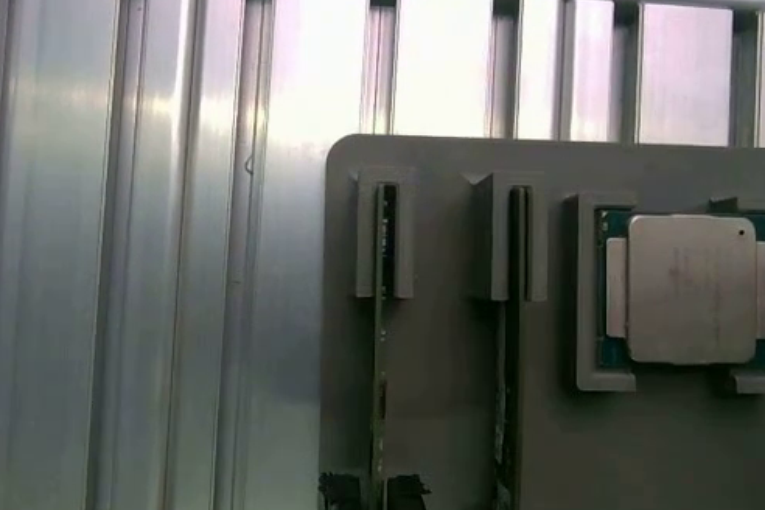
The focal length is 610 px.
So the gripper opens to 9 centimetres. Is the square silver processor chip at [692, 263] narrow enough for it?
yes
For moving the grey holder plate at [703, 485] to the square silver processor chip at [692, 263], state the direction in the image: up or down.
up
